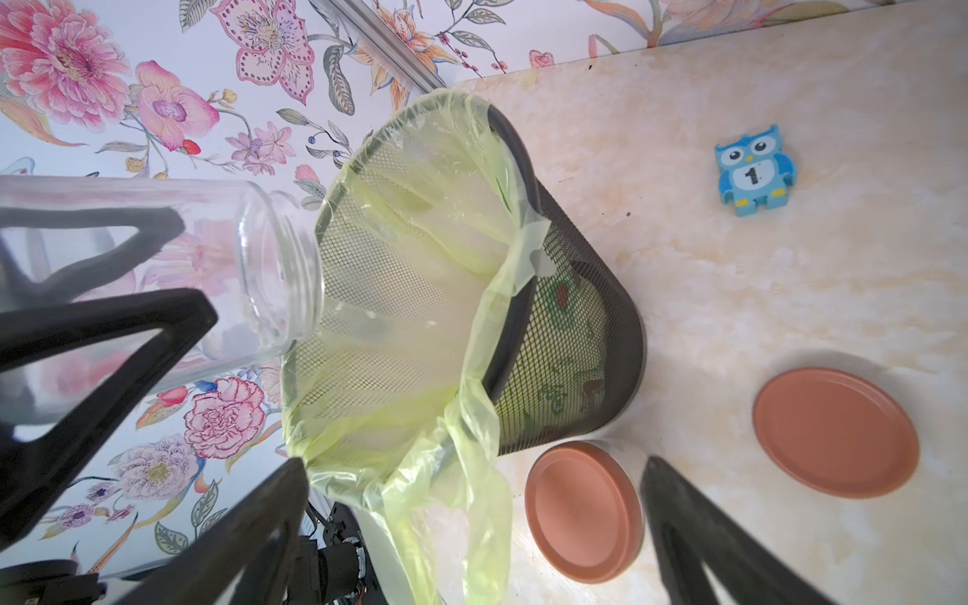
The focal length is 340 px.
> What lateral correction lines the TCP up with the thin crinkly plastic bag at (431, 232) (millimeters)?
left: 41
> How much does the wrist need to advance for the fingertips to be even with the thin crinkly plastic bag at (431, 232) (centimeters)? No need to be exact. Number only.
24
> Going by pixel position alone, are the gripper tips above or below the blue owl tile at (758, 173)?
below
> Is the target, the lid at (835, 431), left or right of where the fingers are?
right
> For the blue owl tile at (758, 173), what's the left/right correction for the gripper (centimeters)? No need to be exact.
right: 26
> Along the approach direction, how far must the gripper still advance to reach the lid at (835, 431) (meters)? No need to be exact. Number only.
0.11
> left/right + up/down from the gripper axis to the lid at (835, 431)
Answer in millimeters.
right: 253, down: 101
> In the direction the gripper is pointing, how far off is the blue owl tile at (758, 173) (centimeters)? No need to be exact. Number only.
26
